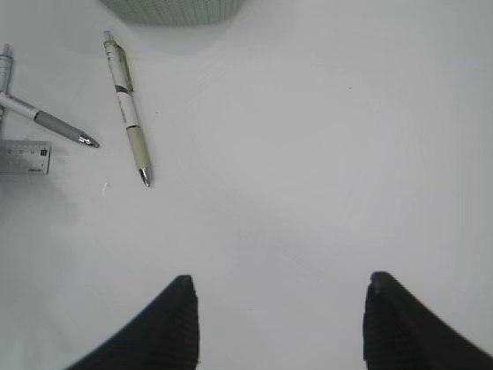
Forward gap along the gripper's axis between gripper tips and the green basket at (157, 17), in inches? 12.7 in
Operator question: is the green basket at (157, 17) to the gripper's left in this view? yes
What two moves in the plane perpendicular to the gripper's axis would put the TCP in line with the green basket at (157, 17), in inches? left 4.0 in, then up 2.2 in
